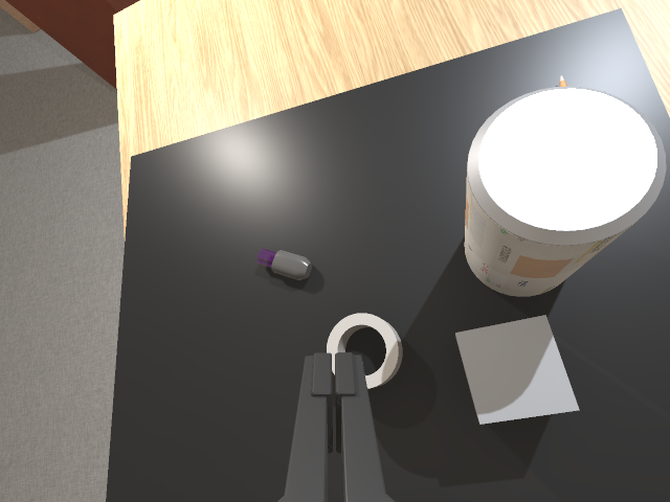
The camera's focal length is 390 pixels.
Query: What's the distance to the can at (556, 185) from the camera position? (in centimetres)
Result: Looks like 14.0 cm.
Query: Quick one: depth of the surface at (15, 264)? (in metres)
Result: 1.467 m or so.
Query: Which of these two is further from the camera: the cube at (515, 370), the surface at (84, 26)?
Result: The more distant is the surface at (84, 26).
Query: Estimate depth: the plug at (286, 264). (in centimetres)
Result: The camera is 28.7 cm from the plug at (286, 264).
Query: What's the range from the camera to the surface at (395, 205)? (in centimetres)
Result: Around 28.8 cm.
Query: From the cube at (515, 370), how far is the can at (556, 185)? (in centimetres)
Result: It comes to 10.1 cm.
